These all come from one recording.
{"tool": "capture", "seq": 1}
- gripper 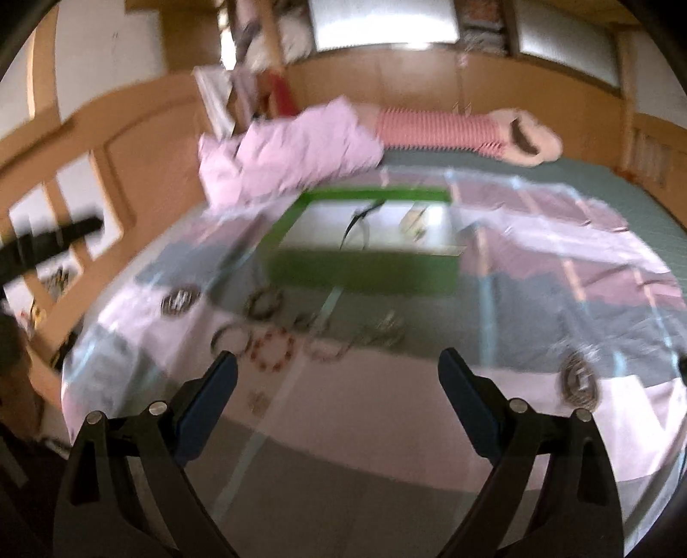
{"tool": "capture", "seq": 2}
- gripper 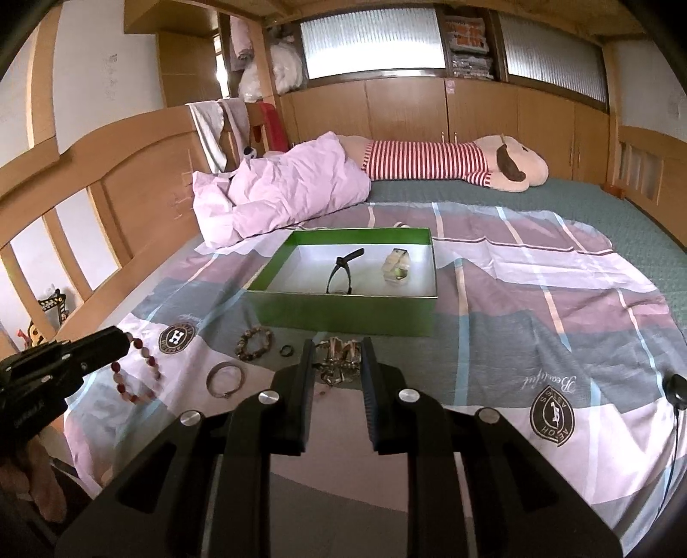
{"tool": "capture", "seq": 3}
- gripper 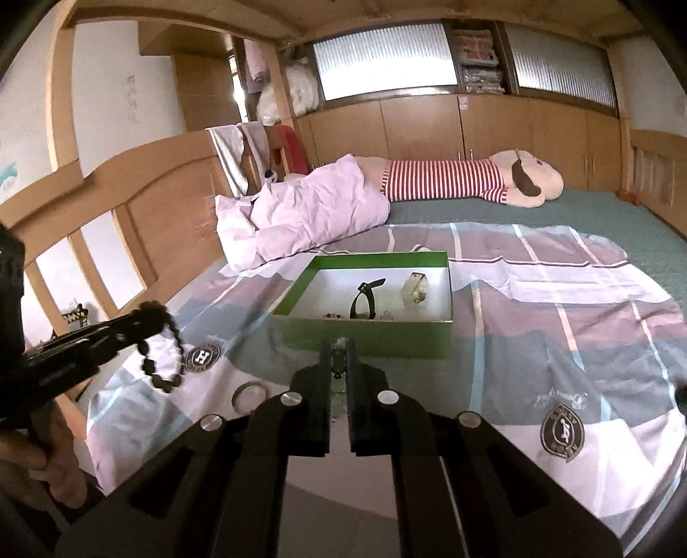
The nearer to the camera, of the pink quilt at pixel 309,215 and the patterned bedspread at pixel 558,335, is the patterned bedspread.
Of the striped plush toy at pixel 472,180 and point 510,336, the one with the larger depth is the striped plush toy at pixel 472,180.
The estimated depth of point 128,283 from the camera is 0.521 metres.
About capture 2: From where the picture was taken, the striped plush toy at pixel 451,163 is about 0.930 metres away.
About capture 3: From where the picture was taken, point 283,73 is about 1.062 metres away.
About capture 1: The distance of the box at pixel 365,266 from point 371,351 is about 0.107 metres.
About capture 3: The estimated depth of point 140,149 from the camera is 0.486 metres.
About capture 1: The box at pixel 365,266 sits 0.333 metres from the camera.
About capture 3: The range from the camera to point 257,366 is 0.412 metres.
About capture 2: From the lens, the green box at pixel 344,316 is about 0.364 metres away.
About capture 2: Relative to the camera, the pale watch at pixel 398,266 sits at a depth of 0.436 metres.
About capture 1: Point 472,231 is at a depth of 0.419 metres.
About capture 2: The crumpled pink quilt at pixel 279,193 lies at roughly 0.714 metres from the camera.
